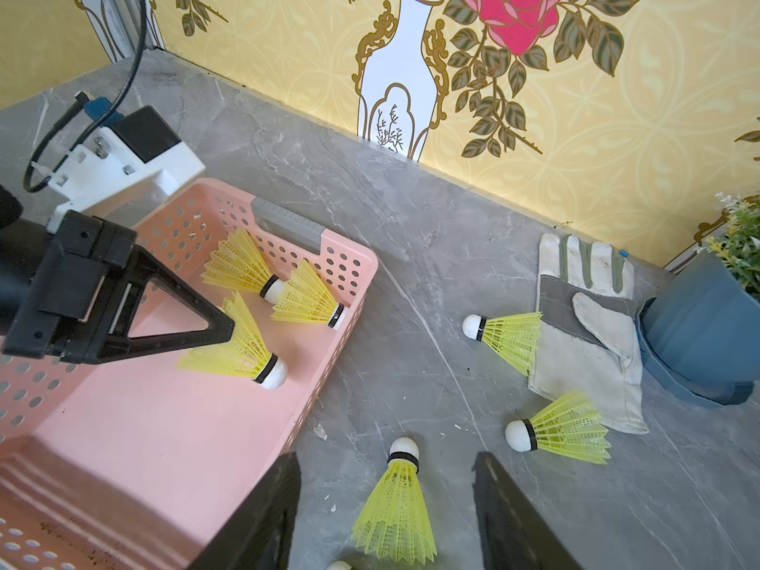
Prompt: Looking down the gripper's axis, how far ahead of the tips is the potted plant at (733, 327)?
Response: 200mm.

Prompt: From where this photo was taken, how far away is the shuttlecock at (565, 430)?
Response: 292mm.

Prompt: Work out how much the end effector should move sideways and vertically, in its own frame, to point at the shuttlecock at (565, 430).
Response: Right: 166mm, down: 151mm.

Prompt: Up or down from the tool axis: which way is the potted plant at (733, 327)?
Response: Down.

